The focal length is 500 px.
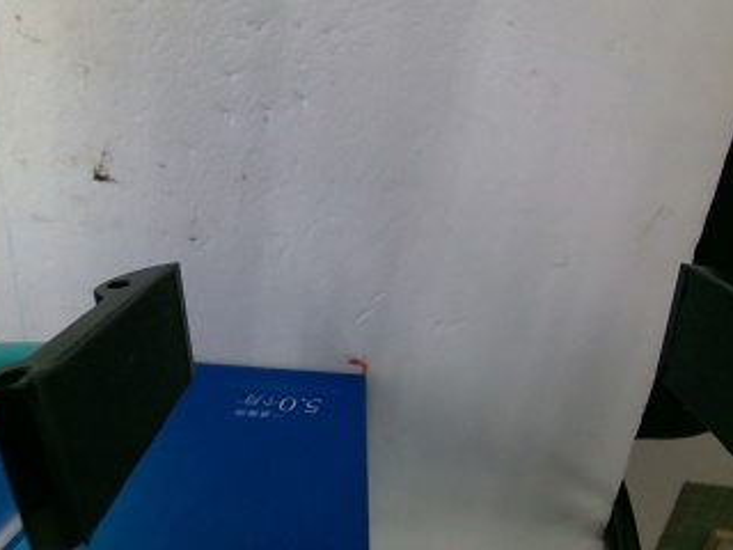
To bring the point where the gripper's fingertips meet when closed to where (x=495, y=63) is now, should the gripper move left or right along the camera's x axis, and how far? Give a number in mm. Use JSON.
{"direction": "right", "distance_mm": 37}

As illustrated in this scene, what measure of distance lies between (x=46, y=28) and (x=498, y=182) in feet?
0.594

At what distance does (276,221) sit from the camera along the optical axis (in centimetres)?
21.0

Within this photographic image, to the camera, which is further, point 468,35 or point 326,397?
point 326,397

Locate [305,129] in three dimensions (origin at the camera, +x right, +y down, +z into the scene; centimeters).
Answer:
(-2.4, -5.8, 19.8)

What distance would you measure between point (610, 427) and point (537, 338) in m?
0.067

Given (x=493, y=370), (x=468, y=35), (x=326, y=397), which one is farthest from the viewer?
(x=493, y=370)

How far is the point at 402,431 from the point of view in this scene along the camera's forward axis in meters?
0.245

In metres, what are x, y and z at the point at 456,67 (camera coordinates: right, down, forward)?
(0.035, -0.080, 0.191)

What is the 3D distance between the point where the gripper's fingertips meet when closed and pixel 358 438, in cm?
9.9

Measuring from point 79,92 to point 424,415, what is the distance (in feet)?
0.664

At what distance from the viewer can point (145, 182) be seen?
204 mm

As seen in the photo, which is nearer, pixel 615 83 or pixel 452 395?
pixel 615 83

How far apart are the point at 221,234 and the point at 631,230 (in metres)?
0.177

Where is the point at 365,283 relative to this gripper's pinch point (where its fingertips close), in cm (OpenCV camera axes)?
(-1.3, 0.2, 10.8)

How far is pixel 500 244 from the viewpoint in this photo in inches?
8.45

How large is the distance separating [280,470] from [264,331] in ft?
0.239

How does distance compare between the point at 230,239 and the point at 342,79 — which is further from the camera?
the point at 230,239

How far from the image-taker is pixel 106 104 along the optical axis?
0.194 meters

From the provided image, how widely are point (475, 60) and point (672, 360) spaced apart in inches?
5.49

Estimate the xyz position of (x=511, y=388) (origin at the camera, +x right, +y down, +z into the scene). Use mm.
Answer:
(70, 55, 238)

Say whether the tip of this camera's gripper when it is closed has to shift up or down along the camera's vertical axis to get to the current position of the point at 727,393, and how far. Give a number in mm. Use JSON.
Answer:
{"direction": "down", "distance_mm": 18}

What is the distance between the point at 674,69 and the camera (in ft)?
0.630

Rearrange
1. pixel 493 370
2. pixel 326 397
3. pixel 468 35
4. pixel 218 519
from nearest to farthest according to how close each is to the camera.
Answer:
1. pixel 218 519
2. pixel 468 35
3. pixel 326 397
4. pixel 493 370

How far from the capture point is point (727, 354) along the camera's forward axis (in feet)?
0.263

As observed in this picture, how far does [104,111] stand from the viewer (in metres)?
0.194

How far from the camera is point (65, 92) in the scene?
0.192 metres
